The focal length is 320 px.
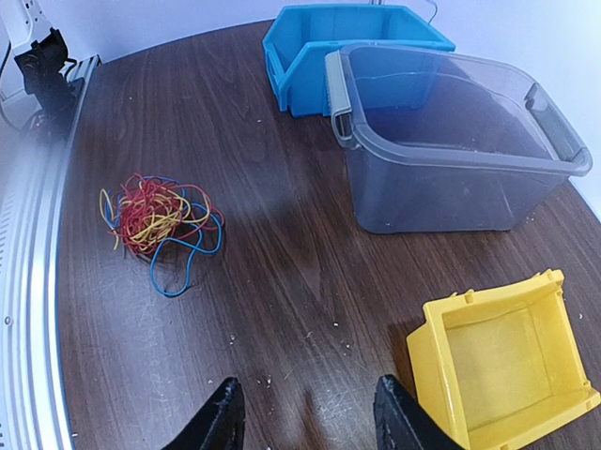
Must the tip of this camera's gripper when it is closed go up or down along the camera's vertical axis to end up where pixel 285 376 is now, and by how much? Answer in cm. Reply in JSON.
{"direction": "down", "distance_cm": 7.2}

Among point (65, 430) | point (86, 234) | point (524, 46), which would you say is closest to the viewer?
point (65, 430)

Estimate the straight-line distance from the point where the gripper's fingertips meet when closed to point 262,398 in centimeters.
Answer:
16.9

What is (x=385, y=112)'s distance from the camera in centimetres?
34.8

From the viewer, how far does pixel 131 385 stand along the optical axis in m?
0.23

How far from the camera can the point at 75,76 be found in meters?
0.52

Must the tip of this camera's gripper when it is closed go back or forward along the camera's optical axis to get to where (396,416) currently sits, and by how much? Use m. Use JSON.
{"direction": "back", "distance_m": 0.021}

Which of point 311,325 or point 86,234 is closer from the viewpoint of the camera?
point 311,325

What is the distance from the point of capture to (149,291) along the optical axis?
10.97 inches

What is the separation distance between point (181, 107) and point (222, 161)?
146mm

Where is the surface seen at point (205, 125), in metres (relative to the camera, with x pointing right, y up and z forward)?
(-0.136, 0.133, 0.407)

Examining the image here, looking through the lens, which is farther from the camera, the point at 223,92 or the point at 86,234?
the point at 223,92

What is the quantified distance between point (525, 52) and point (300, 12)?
38.4cm

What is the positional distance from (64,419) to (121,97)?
19.18 inches

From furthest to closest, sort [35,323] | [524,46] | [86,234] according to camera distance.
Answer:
[524,46]
[86,234]
[35,323]

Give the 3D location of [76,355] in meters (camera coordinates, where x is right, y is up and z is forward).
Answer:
(-0.222, -0.130, 0.236)

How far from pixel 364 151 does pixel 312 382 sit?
0.615ft

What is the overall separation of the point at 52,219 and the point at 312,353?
13.96 inches

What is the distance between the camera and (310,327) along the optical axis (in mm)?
266

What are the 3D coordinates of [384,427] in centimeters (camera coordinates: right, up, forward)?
(2.6, -6.6, 8.6)

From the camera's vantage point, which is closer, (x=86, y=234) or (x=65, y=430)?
(x=65, y=430)

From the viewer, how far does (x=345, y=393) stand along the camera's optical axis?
9.24 inches

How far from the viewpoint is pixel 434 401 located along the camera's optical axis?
19.5 centimetres

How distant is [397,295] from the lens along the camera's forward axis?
0.927 ft

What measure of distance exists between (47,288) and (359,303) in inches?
13.26

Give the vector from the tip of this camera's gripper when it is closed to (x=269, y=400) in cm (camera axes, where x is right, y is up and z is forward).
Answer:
(-3.0, -9.0, 13.8)

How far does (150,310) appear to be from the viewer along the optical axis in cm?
26.8
